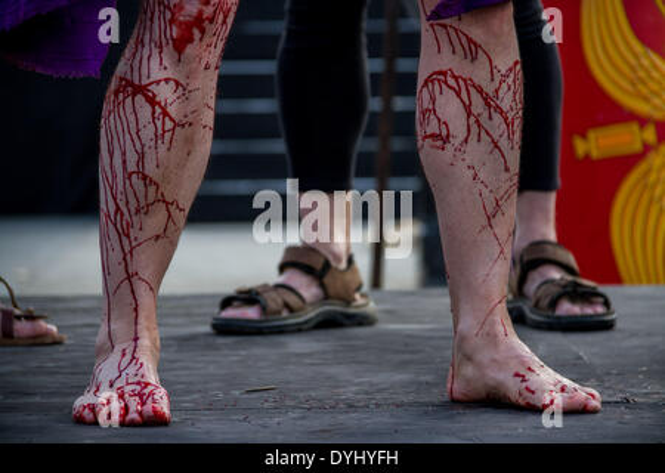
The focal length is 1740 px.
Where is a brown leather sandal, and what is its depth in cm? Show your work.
Location: (294, 303)
Edge pixels: (213, 318), (359, 288)
Span in pixels = sqrt((359 - 213)^2 + (318 - 288)^2) = 149 px
Actual span: about 25.0 cm
Depth = focal length * actual span / span in pixels = 1740 * 25.0 / 149 = 291.9 cm
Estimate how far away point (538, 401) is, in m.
2.132
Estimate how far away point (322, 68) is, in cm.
298.7
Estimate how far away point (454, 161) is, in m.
2.193
